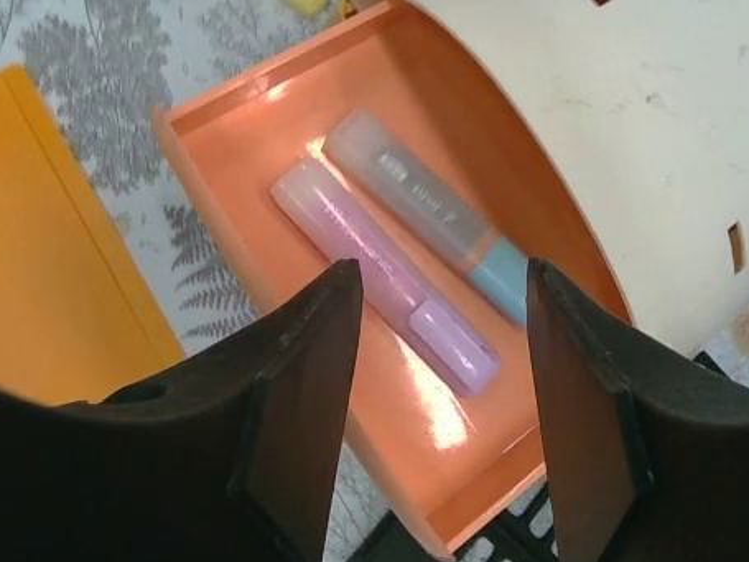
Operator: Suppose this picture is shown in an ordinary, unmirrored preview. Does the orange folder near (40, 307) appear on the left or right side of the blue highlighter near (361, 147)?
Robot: left
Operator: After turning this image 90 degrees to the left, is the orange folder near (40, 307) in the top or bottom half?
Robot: bottom
